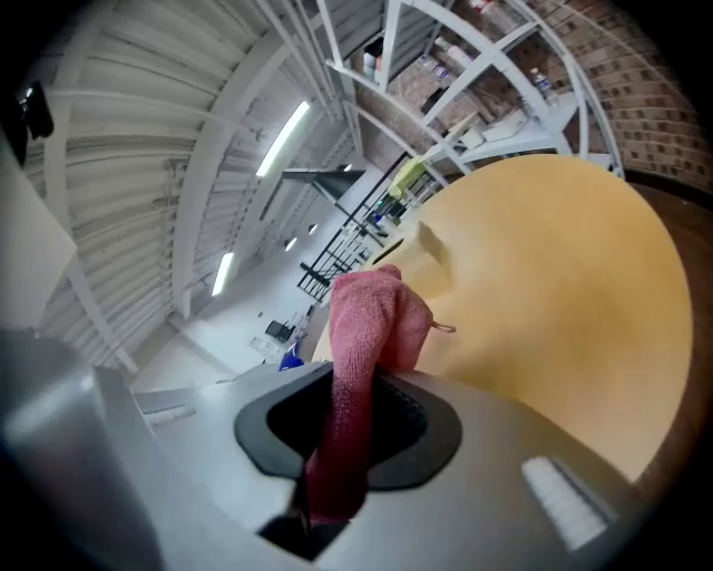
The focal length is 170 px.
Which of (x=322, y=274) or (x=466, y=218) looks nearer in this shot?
(x=466, y=218)

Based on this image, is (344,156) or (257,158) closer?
(257,158)

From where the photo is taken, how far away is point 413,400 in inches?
2.38

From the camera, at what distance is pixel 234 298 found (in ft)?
12.782

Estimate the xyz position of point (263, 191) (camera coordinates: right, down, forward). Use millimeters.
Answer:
(-1878, -1869, 3040)

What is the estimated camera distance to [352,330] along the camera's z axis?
96mm

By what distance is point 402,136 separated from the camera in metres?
2.408

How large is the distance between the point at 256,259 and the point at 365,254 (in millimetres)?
3632

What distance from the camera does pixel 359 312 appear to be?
99 millimetres

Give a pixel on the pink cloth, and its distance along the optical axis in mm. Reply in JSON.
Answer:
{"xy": [363, 335], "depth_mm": 94}

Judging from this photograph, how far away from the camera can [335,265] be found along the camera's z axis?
404.4 centimetres

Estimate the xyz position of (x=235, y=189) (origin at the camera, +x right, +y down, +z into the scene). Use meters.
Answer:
(-2.015, -1.569, 2.331)

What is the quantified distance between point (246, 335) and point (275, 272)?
215.2 centimetres

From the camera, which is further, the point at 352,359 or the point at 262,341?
the point at 262,341

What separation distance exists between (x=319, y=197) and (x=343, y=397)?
16.694 feet

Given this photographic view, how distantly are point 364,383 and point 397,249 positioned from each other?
36.0cm

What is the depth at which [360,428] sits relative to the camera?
0.074m

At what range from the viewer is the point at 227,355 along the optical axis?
2961mm
